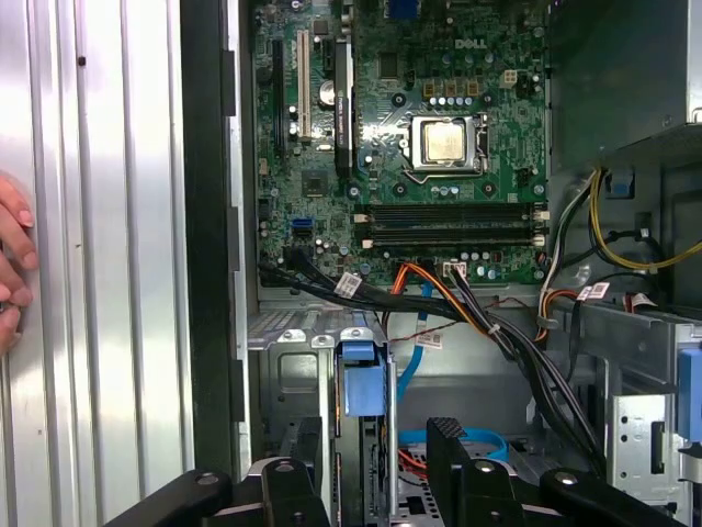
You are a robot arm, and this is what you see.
Operator: Which is the far one, the spot at column 352, row 346 or the spot at column 131, row 83?
Robot: spot at column 131, row 83
Operator: Where along the depth axis is the spot at column 105, row 77, counting from the camera? I need it in centimeters.
Robot: 38.2
Operator: what's the real distance the spot at column 257, row 31 to the spot at column 352, row 346
I need it in centimeters.
Robot: 28.5
